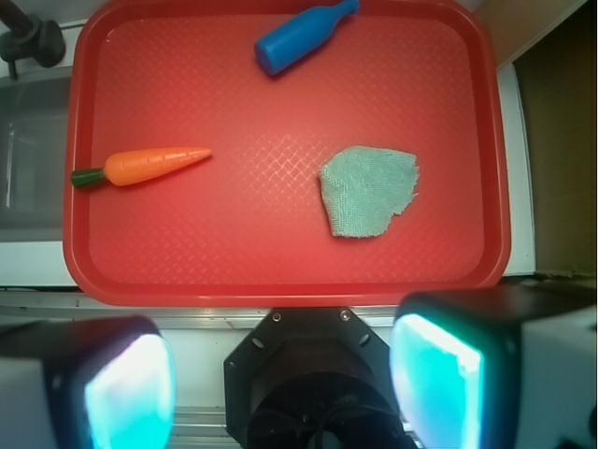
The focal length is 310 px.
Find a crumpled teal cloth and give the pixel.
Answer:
[368, 191]

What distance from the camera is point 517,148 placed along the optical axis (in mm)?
309

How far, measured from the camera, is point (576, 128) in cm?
25.2

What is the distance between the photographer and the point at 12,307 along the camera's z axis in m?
0.280

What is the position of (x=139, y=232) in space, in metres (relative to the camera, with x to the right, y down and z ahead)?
(-0.135, 0.003, 0.286)

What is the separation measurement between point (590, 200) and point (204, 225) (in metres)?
0.353

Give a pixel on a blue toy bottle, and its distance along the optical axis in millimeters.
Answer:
(302, 36), 280 millimeters

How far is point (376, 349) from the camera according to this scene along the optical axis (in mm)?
262

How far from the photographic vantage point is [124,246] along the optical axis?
285mm

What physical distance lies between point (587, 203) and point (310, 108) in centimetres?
27.1

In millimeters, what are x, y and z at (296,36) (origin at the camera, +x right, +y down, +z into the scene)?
(12, -178, 279)

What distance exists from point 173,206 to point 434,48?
0.308 metres

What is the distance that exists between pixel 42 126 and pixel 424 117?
1.263 feet

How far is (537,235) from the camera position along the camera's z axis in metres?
0.305

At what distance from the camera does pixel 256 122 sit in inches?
11.61

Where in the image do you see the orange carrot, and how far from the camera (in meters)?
(149,166), 0.273 meters

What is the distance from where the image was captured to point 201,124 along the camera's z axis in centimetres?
29.3

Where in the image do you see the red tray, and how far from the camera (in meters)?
(280, 271), 0.288 meters
